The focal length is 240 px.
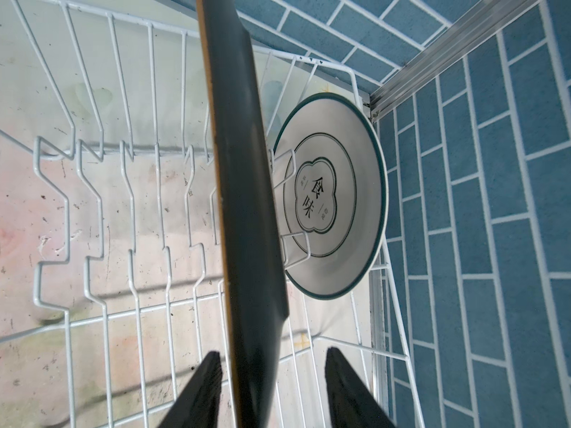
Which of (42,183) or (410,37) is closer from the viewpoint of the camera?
(42,183)

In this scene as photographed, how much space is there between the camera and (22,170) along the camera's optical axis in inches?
8.36

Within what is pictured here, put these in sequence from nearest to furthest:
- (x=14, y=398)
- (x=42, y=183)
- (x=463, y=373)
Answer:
(x=14, y=398)
(x=42, y=183)
(x=463, y=373)

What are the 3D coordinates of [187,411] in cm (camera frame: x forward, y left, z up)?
(6.1, 2.6, -4.9)

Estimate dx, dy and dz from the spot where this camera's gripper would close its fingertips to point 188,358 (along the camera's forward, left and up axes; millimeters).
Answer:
(149, 95, -88)

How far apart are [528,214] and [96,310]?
18.50 inches

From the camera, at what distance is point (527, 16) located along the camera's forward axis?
0.333 metres

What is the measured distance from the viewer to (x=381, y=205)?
170 millimetres

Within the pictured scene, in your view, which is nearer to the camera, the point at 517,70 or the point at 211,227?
the point at 211,227

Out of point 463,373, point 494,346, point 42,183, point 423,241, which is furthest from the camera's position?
point 423,241

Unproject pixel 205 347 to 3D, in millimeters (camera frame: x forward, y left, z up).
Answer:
(251, 87, -135)

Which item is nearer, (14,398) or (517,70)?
(14,398)

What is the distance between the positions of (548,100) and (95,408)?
1.823 feet

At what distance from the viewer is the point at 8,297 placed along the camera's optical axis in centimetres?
18.9

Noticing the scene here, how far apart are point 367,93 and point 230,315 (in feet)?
1.744

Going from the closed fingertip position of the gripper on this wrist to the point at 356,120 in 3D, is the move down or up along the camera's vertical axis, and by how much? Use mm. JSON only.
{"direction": "up", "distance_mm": 119}

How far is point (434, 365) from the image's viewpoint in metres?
0.348

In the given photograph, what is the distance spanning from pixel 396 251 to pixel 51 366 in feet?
1.551

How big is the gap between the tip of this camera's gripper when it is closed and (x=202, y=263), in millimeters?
194

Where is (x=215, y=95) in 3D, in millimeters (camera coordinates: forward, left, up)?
(79, 23, 36)

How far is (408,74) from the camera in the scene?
1.457ft

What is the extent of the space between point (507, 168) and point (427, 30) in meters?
0.224

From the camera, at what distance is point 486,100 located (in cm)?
35.4

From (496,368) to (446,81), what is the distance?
1.268 feet

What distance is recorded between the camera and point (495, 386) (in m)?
0.288

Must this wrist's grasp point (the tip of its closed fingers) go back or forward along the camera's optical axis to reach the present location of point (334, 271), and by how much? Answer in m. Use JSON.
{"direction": "forward", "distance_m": 0.129}

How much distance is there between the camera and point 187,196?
0.275 meters
